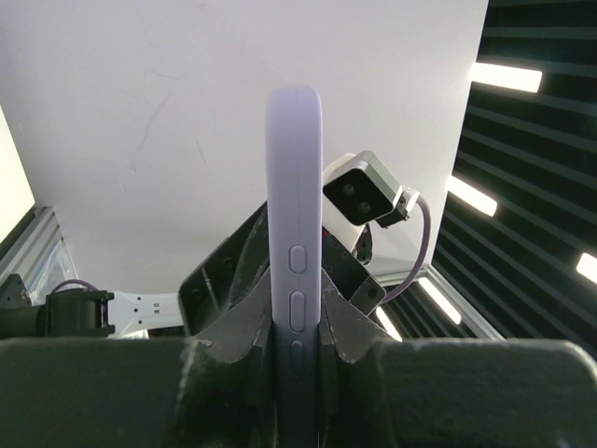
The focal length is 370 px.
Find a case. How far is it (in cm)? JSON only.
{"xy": [294, 215], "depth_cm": 7.9}
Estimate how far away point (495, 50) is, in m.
1.97
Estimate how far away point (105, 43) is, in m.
0.62
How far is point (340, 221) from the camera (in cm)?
28.0
